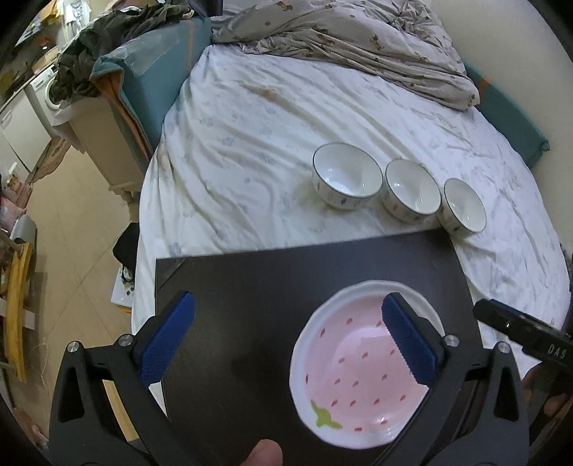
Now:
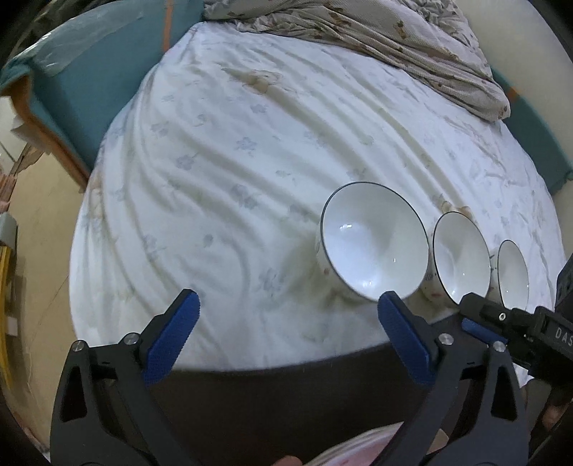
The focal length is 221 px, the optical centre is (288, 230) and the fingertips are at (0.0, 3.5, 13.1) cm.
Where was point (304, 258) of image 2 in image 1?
[306, 188]
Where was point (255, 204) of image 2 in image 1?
[274, 162]
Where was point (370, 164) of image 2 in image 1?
[346, 140]
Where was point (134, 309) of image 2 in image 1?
[197, 219]
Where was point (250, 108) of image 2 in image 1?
[265, 110]
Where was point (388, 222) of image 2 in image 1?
[358, 170]
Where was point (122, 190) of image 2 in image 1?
[184, 157]
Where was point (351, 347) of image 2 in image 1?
[341, 238]
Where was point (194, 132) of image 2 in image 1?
[231, 124]
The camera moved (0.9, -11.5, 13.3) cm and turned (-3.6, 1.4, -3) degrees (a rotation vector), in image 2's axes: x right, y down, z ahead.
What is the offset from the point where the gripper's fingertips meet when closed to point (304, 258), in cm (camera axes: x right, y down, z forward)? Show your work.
Same point in image 1: (306, 188)
Lens distortion: small
Corrected for the turn = (306, 188) rotated by (3.6, -1.4, 3) degrees = (303, 174)
Parallax in y = 174 - 258 = -84 px
Pixels from centre = 174 - 230 = -56 px
Depth = (focal length × move down - pixels from centre × move ahead) / parallax = (221 × (-11.5) - (-56) × 13.3) / (-84) = (-2541.5 - (-744.8)) / (-84) = -1796.7 / (-84) = 21.4 cm
Right of the camera = (x - centre x) × depth / focal length = (304 - 288) × 21.4 / 221 = 1.5 cm
Down from the camera = (y - centre y) × depth / focal length = (258 - 230) × 21.4 / 221 = 2.7 cm
From the fingertips = (right, down, depth) - fingertips = (1.5, 2.7, 21.4) - (0.0, 3.5, 13.1) = (1.5, -0.8, 8.3) cm
Between the fingers? no
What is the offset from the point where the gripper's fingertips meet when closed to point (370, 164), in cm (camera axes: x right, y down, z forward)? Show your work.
Same point in image 1: (346, 140)
Lens distortion: too large to triangulate
Estimated depth ≈ 27.2 cm
Right of the camera ≈ 11.0 cm
Down from the camera ≈ -8.9 cm
From the fingertips = (right, down, depth) - fingertips = (11.0, -8.9, 27.2) - (0.0, 3.5, 13.1) = (11.0, -12.4, 14.1) cm
Between the fingers? no
